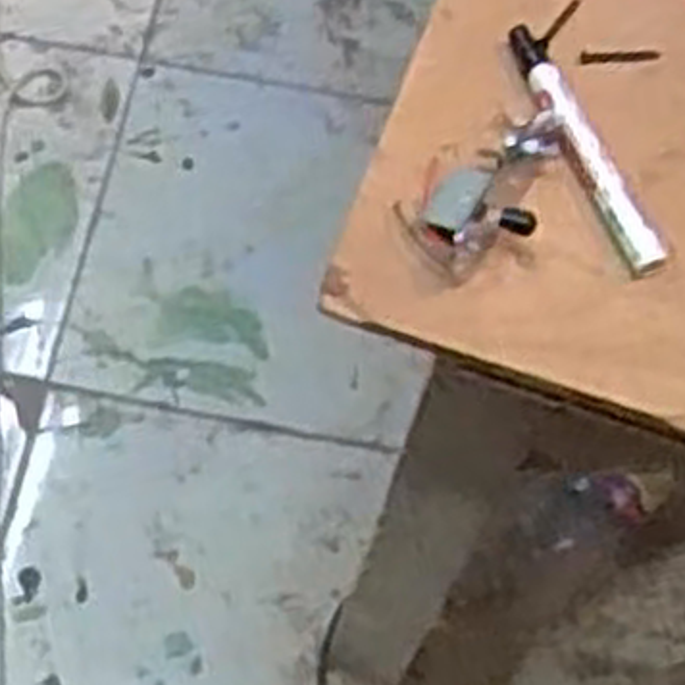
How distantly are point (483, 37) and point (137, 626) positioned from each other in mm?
739

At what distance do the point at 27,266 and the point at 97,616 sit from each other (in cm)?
37.2

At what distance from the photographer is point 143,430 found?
139.6cm

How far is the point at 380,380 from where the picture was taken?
1424 mm

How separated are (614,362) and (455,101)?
0.154 m

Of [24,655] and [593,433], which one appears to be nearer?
[593,433]

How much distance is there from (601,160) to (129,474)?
2.528ft

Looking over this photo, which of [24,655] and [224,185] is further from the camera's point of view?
[224,185]

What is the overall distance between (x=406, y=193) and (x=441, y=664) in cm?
70.3

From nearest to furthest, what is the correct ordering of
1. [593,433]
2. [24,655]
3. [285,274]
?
1. [593,433]
2. [24,655]
3. [285,274]

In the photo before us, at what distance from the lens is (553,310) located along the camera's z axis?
2.216 ft

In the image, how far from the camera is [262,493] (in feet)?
4.481

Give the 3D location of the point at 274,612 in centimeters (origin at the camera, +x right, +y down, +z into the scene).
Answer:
(-6.1, 24.2, 132.1)

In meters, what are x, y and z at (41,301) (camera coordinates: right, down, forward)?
(-0.299, -0.041, 1.449)

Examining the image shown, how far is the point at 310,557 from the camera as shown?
1338mm

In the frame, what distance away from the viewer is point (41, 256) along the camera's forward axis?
4.817 feet

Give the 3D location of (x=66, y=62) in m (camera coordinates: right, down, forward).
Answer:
(-0.297, -0.301, 1.571)

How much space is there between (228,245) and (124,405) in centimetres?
19.8

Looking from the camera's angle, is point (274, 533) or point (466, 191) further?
point (274, 533)

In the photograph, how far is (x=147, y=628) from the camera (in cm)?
130.8

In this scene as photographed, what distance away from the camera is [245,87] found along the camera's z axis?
1577mm

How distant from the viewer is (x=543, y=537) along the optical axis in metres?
1.358

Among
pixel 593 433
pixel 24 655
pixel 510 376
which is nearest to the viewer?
pixel 510 376
